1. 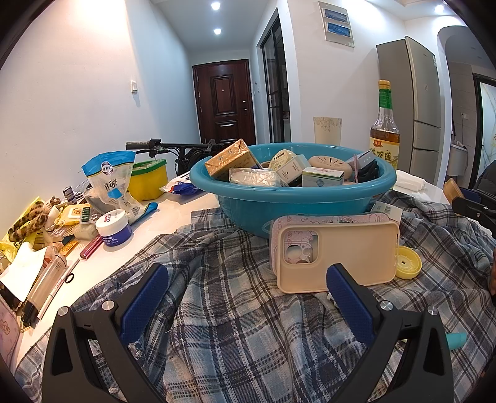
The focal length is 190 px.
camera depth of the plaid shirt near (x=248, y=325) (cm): 15.7
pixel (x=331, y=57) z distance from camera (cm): 115.1
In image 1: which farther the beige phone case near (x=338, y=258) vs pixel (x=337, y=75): pixel (x=337, y=75)
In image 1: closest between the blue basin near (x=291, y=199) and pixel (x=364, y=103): blue basin near (x=291, y=199)
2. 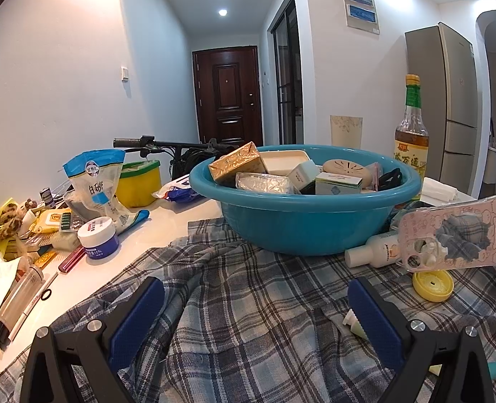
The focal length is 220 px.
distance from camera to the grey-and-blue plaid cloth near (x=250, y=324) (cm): 18.0
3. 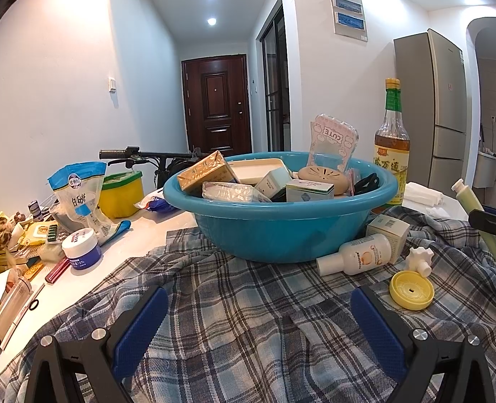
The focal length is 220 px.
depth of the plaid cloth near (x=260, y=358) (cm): 14.1
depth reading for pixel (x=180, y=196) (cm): 22.6
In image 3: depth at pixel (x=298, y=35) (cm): 127.4
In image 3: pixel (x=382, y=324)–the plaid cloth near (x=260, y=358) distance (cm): 11.8
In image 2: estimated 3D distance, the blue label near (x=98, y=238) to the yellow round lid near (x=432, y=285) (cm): 45.7
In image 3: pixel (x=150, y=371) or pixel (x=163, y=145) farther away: pixel (x=163, y=145)
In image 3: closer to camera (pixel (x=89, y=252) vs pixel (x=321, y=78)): pixel (x=89, y=252)
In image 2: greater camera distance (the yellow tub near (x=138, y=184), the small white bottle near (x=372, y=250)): yellow tub
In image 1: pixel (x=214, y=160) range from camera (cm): 21.7
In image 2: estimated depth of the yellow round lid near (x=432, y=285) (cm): 17.4
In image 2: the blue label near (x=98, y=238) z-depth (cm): 27.8
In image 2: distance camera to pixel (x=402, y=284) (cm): 19.3
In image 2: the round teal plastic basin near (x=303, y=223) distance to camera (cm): 21.1
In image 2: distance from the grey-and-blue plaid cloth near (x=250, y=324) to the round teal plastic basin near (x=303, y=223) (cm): 11.0
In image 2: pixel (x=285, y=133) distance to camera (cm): 281.9
